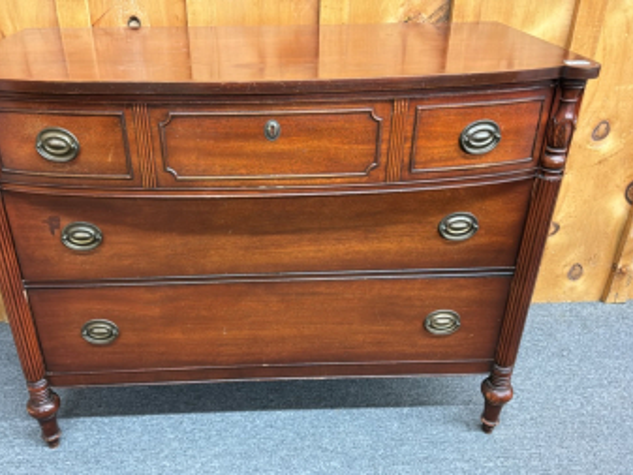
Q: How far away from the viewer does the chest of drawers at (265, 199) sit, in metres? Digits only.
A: 1.470
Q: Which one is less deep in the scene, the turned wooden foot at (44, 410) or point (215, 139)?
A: point (215, 139)
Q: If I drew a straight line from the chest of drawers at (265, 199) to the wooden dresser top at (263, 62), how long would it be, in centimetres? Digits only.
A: 25.8
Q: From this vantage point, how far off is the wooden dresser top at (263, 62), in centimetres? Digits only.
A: 140.0
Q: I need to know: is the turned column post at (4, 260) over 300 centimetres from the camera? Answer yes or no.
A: no
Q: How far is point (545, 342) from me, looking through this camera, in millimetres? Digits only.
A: 2083
